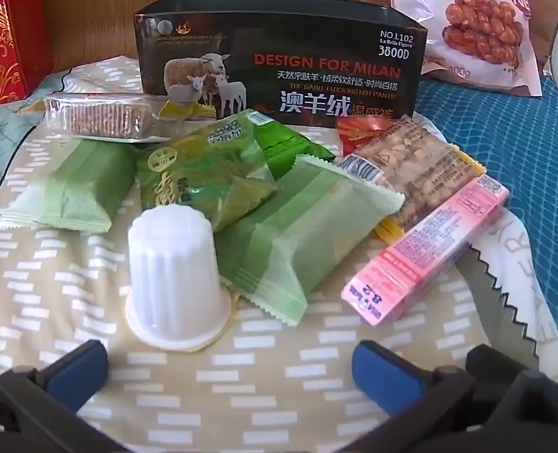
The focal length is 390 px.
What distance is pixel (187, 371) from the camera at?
13.9 cm
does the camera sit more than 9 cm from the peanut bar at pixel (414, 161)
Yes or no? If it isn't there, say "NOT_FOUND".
Yes
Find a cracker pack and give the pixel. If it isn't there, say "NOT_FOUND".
(105, 117)
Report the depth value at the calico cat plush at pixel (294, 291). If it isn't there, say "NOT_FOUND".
NOT_FOUND
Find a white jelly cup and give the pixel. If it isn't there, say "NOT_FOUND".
(176, 277)
